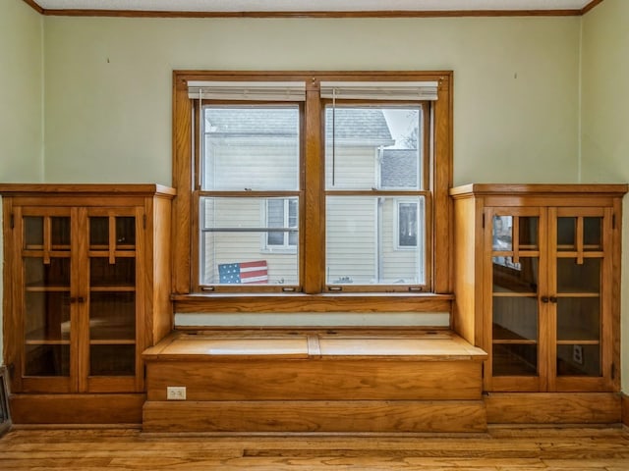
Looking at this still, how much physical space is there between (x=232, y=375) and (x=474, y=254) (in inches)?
64.2

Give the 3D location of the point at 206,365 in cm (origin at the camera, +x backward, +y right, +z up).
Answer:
(-270, -64, -77)

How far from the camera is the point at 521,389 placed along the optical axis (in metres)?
2.79

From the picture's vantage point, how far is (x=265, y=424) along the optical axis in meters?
2.69

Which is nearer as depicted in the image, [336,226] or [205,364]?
[205,364]

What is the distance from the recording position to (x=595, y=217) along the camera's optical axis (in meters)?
2.78

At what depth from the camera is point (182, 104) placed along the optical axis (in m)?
3.11

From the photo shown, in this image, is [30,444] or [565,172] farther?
[565,172]

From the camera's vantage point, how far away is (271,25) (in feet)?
10.2

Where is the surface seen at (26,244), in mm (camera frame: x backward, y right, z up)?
(-2770, -1758, -57)

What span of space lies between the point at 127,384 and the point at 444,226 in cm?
229

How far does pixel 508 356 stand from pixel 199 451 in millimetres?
1916

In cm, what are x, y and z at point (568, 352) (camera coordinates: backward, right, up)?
(-282, 158, -73)

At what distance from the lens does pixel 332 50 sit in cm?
312

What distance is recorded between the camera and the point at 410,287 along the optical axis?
10.4 feet

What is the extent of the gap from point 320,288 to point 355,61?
5.21ft

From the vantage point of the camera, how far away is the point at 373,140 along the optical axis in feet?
10.5

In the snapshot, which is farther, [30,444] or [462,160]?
[462,160]

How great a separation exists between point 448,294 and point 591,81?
172cm

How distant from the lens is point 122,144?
3107 millimetres

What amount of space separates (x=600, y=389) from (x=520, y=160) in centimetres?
155
